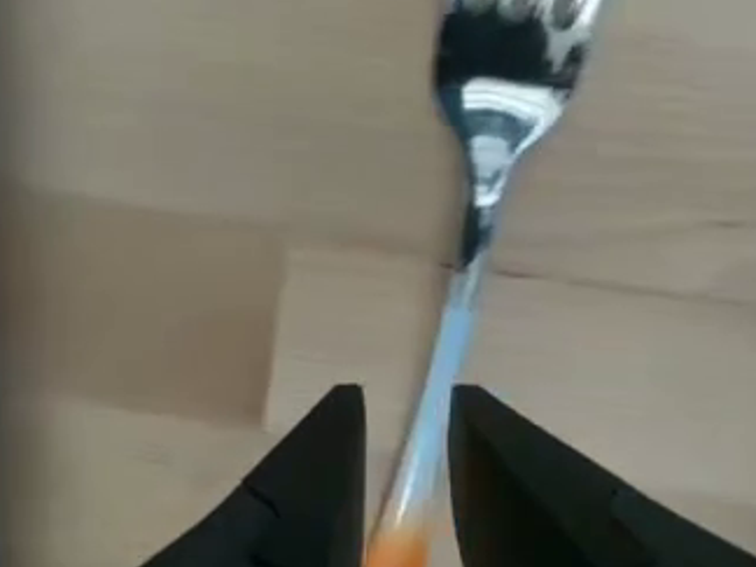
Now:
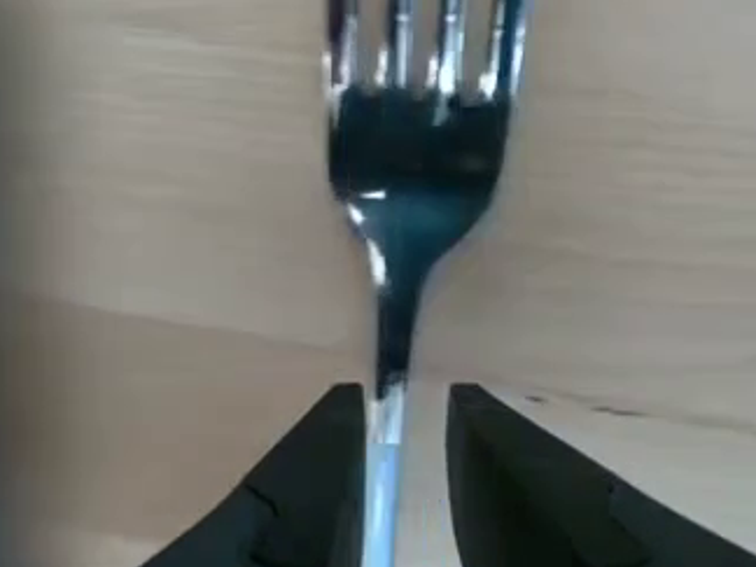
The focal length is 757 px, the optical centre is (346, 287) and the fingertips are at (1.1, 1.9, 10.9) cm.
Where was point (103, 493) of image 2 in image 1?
[77, 360]
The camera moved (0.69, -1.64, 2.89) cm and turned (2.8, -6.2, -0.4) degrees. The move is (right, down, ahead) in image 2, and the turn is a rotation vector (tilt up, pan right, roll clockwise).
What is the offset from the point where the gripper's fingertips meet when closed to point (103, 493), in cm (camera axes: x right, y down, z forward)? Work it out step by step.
Same point in image 1: (77, 360)
Lens distortion: small
With the camera's turn undone = (77, 360) rotated by (-2.8, 6.2, 0.4) degrees = (164, 393)
Shift in y = 393 - 493 = -100 px
Pixels from centre = 393 - 287 = 106 px
Depth = (focal length × move down - pixels from centre × move ahead) / shift = (757 × (-1.64) - 106 × 2.89) / (-100) = (-1241.48 - 306.34) / (-100) = -1547.82 / (-100) = 15.5 cm
Right of the camera = (x - centre x) × depth / focal length = (103 - 346) × 15.5 / 757 = -5.0 cm
Down from the camera = (y - centre y) × depth / focal length = (493 - 287) × 15.5 / 757 = 4.2 cm
From the fingertips = (right, down, depth) - fingertips = (-5.0, 4.2, 15.5) - (1.1, 1.9, 10.9) = (-6.1, 2.3, 4.6) cm
Would closing now pinch that exact spot? no
